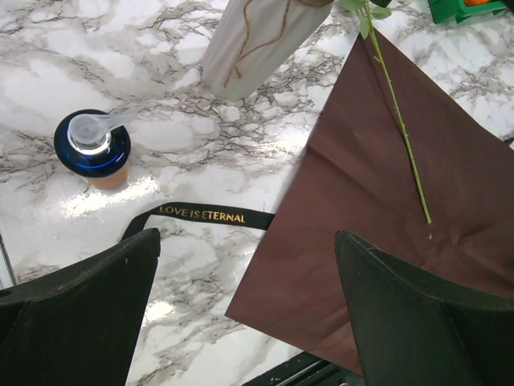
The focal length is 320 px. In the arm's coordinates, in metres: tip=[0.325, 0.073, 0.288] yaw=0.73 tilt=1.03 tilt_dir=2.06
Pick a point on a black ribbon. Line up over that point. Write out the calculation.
Black ribbon: at (223, 215)
Spot straight below the gripper: (174, 233)
Error right in the image ≈ 0.065 m
Error up in the image ≈ 0.024 m
Image right, in the arm's axes = (cos(yaw), sin(yaw)) = (cos(0.73), sin(0.73)) = (0.745, 0.667)
Image up, in the arm's axes = (-sin(yaw), cos(yaw)) = (-0.667, 0.745)
Move = error right × image right + error up × image up = 0.065 × (0.745, 0.667) + 0.024 × (-0.667, 0.745) = (0.032, 0.061) m
Goal = tip + move = (0.325, 0.073) + (0.032, 0.061) = (0.357, 0.134) m
Length of the move = √(0.032² + 0.061²) = 0.069 m
Lined up before the move (within 0.02 m)? 0.069 ≥ 0.02, so no
